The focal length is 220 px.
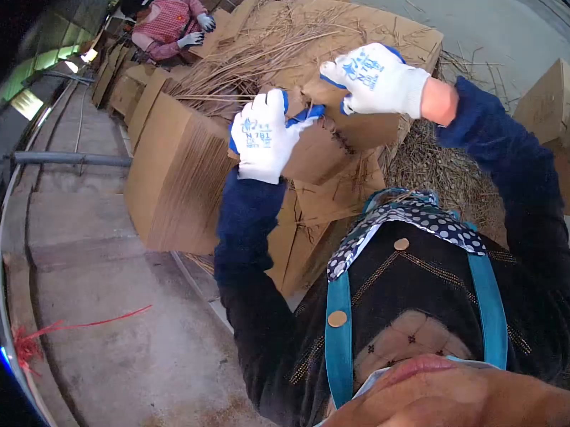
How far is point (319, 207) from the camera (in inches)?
25.74

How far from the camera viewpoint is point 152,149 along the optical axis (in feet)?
1.971

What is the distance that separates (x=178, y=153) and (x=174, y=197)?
0.165 meters

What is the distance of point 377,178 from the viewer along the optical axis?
573 millimetres

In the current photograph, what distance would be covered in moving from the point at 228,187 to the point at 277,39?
2.747ft

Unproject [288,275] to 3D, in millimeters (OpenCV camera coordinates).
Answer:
(10, 216, 743)

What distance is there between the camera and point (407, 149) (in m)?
1.077

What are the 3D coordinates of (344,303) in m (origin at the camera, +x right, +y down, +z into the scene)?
(0.064, 0.101, 0.222)

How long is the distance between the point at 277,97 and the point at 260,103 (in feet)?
0.074

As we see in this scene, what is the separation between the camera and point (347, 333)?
0.188 m

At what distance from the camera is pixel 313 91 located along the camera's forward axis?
25.0 cm

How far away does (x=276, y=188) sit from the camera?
325mm

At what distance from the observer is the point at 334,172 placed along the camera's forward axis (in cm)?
57.6

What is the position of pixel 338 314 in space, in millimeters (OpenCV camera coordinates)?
(55, 108, 209)

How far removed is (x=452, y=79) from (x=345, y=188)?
1.149 m

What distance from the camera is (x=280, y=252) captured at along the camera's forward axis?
0.750 metres
